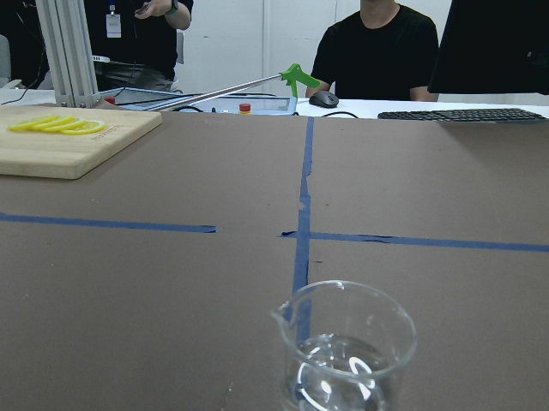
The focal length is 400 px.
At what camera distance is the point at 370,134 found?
23.35 inches

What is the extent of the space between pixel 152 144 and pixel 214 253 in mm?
285

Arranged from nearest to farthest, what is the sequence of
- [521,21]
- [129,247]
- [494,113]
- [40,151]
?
1. [129,247]
2. [40,151]
3. [521,21]
4. [494,113]

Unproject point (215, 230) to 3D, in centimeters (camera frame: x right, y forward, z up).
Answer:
(-4.9, 32.8, -2.2)

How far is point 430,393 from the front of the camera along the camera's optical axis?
0.191 meters

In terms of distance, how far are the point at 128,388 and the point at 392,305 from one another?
15.8 cm

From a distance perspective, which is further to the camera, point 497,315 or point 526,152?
point 526,152

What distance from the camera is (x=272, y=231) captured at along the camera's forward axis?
33.0cm

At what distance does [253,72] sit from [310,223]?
2.329 meters

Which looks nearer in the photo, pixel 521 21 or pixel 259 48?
pixel 521 21

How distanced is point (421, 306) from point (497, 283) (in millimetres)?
64

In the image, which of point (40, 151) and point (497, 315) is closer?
point (497, 315)

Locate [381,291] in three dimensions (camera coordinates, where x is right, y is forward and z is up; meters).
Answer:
(0.070, 0.261, -0.058)

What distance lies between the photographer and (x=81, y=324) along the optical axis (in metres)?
0.229

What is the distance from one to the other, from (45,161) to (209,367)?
0.323m

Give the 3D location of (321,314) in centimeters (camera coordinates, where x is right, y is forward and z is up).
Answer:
(2.8, 24.0, -6.7)

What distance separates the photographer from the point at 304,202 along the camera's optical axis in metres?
0.380

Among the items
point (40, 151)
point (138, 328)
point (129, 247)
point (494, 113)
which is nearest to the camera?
point (138, 328)

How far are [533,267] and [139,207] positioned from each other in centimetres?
32.5

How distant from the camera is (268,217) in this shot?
0.352 meters

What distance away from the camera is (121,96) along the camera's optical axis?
3.765ft

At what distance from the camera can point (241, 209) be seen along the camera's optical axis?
364 mm

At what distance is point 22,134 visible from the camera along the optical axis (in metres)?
0.496
